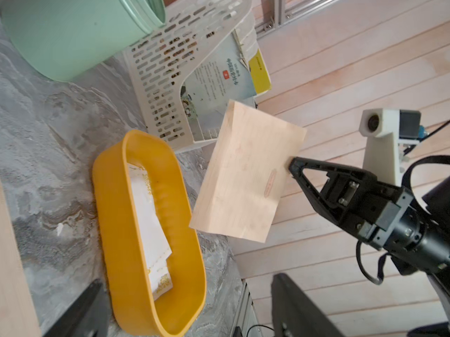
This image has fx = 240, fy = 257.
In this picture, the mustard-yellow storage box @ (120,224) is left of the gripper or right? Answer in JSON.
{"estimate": "left"}

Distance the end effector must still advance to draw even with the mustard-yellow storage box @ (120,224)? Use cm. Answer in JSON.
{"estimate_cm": 14.1}

